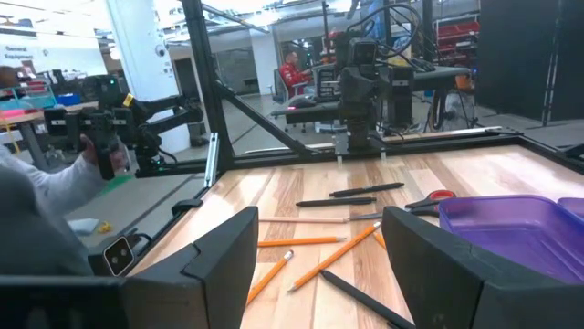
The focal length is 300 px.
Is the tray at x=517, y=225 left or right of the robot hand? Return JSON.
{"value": "right"}

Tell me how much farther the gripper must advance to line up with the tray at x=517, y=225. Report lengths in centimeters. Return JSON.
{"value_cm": 24.4}

